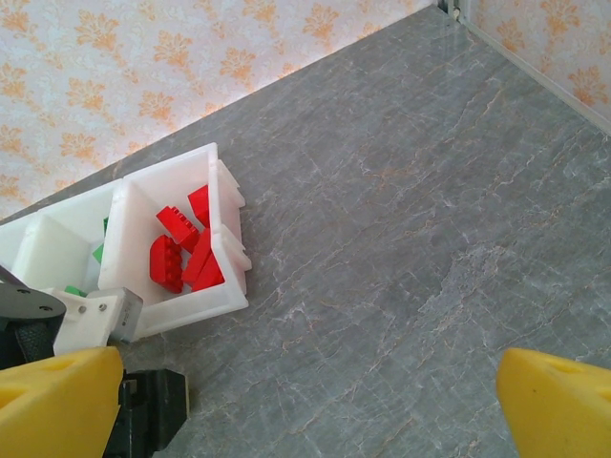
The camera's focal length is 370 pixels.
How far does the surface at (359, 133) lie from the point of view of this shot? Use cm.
46.7
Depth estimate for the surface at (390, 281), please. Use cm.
35.2
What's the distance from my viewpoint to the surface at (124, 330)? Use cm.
29.1
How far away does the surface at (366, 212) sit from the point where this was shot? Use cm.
40.2
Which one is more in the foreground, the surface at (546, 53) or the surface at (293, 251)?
surface at (293, 251)
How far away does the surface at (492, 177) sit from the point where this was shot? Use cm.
37.8
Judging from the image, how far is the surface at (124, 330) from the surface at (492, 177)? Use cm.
36.7
